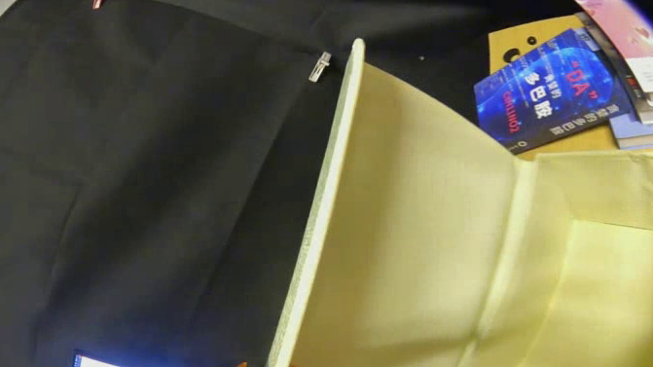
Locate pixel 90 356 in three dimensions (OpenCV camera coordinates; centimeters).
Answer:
(-53.7, 44.2, 47.8)

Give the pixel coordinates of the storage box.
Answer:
(612,302)

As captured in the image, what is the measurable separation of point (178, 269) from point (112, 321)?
253 millimetres

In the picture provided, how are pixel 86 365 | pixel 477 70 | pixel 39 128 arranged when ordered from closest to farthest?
pixel 86 365 → pixel 39 128 → pixel 477 70

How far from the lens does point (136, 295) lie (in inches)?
24.74

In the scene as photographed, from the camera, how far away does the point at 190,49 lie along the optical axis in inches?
28.85

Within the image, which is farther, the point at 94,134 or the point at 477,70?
the point at 477,70

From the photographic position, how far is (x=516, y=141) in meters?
0.48

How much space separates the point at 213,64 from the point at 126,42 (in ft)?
0.91

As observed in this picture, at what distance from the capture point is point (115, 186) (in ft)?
2.12

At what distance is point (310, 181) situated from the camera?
786 mm

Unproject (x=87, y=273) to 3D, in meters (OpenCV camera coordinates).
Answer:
(-0.586, 0.233, 0.596)

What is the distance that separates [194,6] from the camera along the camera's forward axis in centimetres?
71.5

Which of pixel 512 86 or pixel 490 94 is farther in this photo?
pixel 490 94

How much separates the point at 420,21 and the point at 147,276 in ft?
3.26

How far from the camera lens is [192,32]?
0.74 metres

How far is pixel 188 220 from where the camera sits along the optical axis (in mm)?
693

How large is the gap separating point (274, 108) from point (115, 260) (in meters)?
0.59
